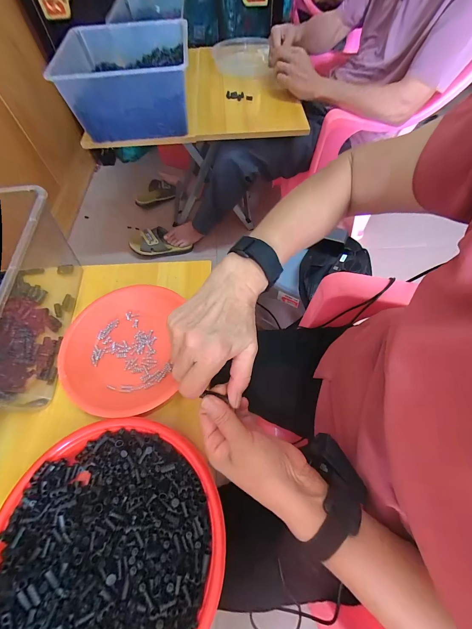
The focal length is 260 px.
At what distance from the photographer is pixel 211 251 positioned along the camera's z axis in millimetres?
1120

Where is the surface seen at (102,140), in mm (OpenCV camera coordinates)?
(-338, -440, 657)

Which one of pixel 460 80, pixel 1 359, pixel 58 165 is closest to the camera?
pixel 1 359

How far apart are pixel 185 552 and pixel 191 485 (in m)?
0.058

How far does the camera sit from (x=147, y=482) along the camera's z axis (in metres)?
0.295

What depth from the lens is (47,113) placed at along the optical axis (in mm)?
1007

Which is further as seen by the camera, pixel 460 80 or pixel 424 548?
pixel 460 80

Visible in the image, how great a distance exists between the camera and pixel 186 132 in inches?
25.79

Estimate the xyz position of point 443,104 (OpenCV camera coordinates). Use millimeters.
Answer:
(548, -555, 685)

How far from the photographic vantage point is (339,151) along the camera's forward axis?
0.819m

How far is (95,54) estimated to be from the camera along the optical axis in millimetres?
692

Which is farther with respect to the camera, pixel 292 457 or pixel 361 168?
pixel 361 168

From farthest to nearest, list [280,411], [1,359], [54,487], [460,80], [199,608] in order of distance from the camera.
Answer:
1. [460,80]
2. [280,411]
3. [1,359]
4. [54,487]
5. [199,608]

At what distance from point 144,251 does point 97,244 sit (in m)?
0.465

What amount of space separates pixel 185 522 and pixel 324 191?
396 millimetres

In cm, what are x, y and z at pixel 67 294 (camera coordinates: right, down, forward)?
(-27.9, -3.3, 43.0)

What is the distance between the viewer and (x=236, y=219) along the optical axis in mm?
1083

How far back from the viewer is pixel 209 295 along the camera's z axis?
253mm

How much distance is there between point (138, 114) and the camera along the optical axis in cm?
59.8

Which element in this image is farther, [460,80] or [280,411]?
[460,80]

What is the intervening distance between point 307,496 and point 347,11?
1292mm

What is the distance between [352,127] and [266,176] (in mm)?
266

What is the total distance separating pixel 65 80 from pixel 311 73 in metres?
0.590
